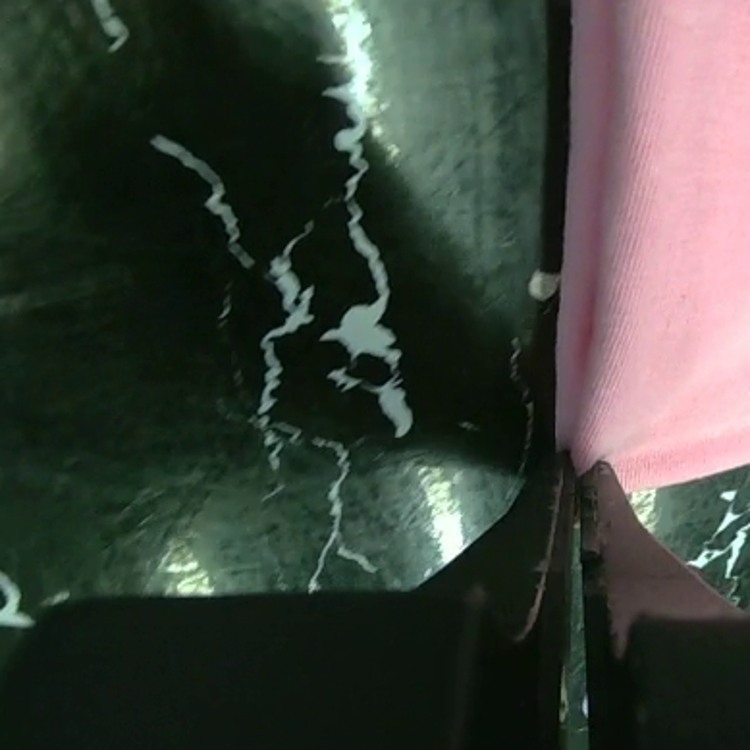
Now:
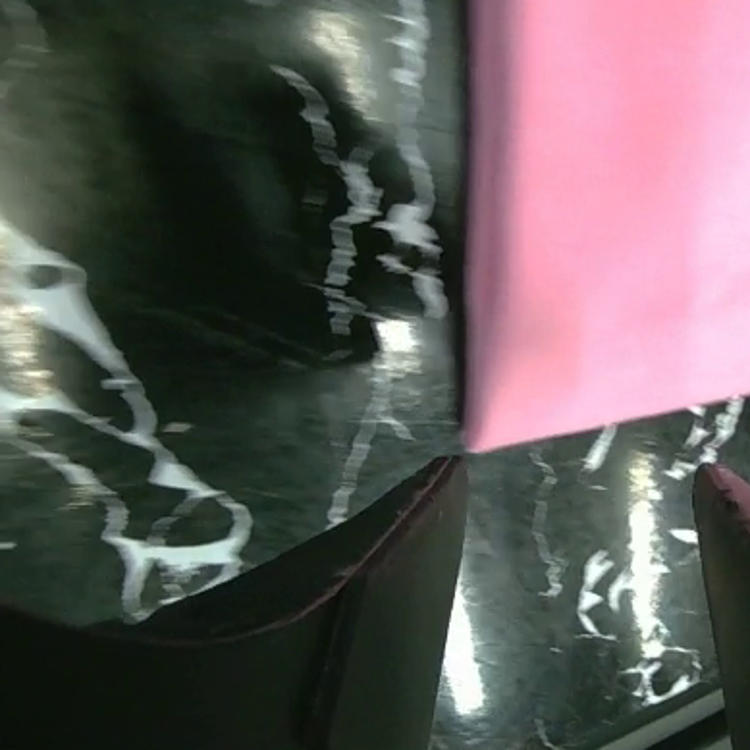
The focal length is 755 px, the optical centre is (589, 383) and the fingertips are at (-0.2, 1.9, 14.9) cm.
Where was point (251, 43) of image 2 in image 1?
[115, 108]
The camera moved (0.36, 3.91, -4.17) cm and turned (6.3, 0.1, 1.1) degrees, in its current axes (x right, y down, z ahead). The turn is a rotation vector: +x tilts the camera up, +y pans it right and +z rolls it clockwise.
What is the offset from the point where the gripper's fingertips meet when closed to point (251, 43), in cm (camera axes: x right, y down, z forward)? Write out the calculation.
In image 1: (115, 108)
Lens distortion: small
Without the rotation = (115, 108) rotated by (-6.3, -0.1, -1.1) degrees = (124, 207)
Disparity in y = 207 − 43 = 164 px
Pixels from centre = 207 − 383 = -176 px
Depth = (focal length × move down − pixels from centre × move ahead) ÷ disparity = (755 × 3.91 − (-176) × (-4.17)) ÷ 164 = (2952.05 − 733.92) ÷ 164 = 2218.13 ÷ 164 = 13.5 cm
Right of the camera = (x − centre x) × depth ÷ focal length = (251 − 589) × 13.5 ÷ 755 = -6.0 cm
Down from the camera = (y − centre y) × depth ÷ focal length = (43 − 383) × 13.5 ÷ 755 = -6.1 cm
From the fingertips = (right, down, depth) − fingertips = (-6.0, -6.1, 13.5) − (-0.2, 1.9, 14.9) = (-5.8, -8.0, -1.4) cm
Is that point where the fingertips would close? no
